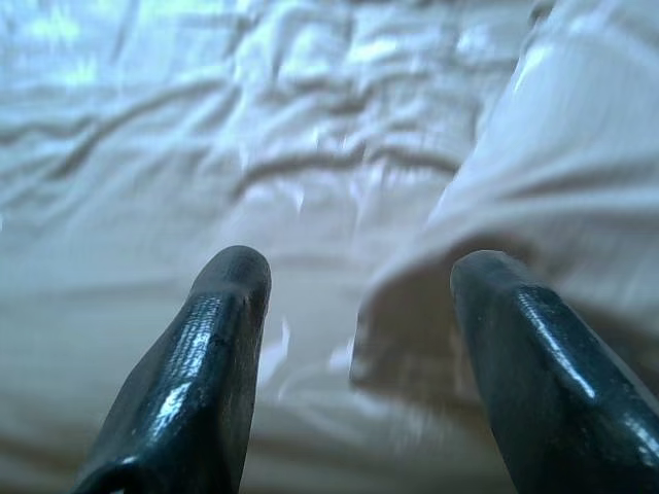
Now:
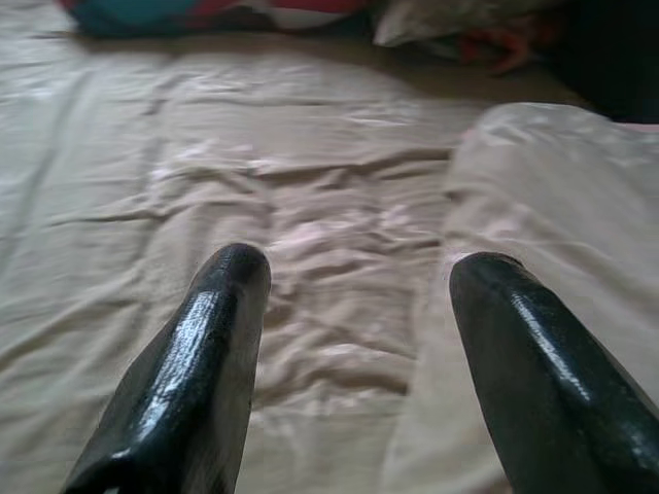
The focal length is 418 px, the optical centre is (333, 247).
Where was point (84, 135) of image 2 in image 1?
out of view
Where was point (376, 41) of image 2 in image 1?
out of view
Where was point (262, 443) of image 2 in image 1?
[331, 194]
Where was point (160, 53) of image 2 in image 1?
out of view
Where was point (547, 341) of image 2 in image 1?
on the gripper
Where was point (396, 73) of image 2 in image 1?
out of view
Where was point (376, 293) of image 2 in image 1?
[445, 99]
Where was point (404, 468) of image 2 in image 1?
[453, 197]
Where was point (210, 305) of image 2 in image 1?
on the gripper
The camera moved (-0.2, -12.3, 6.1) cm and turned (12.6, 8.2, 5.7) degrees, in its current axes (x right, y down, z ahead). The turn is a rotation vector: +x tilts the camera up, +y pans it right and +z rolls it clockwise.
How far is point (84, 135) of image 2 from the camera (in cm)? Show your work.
In image 1: out of view, so can't triangulate
Depth by eye ≈ 61.2 cm
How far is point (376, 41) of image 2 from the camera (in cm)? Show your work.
In image 1: out of view, so can't triangulate
Depth by eye ≈ 77.3 cm
